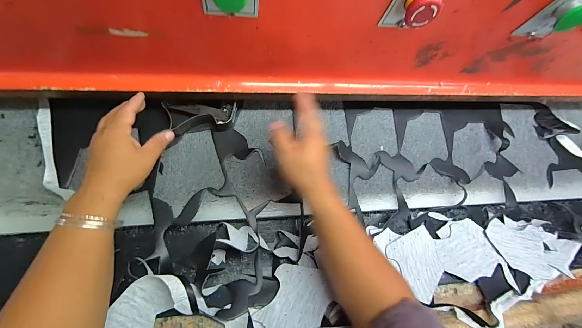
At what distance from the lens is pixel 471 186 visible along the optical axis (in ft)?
1.66

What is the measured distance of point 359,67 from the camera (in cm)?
40.2

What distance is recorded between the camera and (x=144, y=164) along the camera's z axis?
0.33 meters

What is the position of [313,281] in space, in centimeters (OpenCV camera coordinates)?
(3.8, 19.9, 41.4)

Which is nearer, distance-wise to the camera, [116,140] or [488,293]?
[116,140]

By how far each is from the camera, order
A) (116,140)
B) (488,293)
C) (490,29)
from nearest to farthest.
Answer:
(116,140), (490,29), (488,293)

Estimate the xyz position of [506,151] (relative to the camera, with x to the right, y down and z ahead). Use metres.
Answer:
(0.479, -0.027, 0.543)

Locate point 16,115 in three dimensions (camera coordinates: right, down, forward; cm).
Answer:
(-43.7, -7.6, 38.9)

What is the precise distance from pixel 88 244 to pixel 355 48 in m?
0.42

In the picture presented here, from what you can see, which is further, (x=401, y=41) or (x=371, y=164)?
(x=371, y=164)

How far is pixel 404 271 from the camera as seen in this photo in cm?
44.9

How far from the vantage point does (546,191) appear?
52.6 cm

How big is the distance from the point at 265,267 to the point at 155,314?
172 mm

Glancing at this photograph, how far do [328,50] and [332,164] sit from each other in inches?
7.81

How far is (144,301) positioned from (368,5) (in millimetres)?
494

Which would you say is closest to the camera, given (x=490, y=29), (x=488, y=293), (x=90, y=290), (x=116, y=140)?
(x=90, y=290)

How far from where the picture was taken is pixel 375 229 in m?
0.47

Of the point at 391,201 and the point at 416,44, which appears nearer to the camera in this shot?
the point at 416,44

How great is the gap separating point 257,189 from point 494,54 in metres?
0.45

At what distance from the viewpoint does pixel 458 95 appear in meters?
0.48

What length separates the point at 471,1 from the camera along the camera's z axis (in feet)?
0.97

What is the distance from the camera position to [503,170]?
1.732 ft

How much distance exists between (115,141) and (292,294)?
1.122 feet
